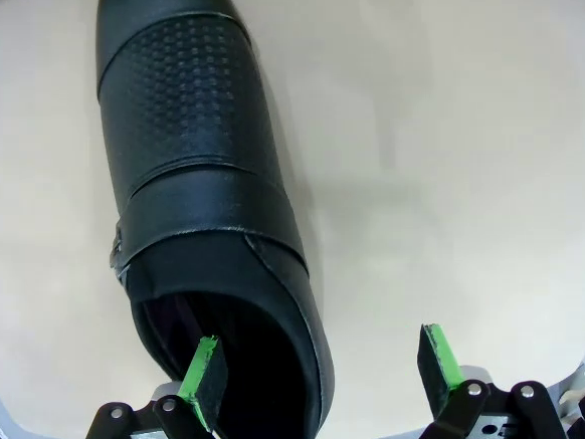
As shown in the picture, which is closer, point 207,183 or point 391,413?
point 207,183

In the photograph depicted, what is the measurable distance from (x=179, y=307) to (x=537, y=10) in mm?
263

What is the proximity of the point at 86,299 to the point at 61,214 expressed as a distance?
6.3cm

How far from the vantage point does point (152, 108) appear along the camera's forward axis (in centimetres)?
13.0

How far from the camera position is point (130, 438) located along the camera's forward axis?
82mm

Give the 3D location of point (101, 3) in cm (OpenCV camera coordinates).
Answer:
(-9.7, -11.0, 14.4)

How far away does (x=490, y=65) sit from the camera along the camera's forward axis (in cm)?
17.9

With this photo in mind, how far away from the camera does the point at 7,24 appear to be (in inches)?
6.69

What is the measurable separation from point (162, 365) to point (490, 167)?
0.20 metres

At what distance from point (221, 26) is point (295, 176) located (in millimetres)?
90

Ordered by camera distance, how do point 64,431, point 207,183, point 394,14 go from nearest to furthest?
1. point 207,183
2. point 394,14
3. point 64,431

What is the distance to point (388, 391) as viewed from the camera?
0.24 meters

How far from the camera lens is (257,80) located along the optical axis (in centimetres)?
15.2

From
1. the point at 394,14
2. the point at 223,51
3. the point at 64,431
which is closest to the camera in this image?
the point at 223,51

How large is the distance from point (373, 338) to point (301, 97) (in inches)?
6.16

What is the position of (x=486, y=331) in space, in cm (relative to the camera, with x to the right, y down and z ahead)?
(13.9, 8.0, 22.7)

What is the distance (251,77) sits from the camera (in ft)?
0.48

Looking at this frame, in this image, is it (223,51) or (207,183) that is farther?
(223,51)

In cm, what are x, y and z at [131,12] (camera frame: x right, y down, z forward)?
(-7.3, -9.5, 13.6)

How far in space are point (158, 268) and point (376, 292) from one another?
148 millimetres

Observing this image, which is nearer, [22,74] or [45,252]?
[22,74]

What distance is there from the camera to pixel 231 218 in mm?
113

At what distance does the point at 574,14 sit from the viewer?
16.3cm
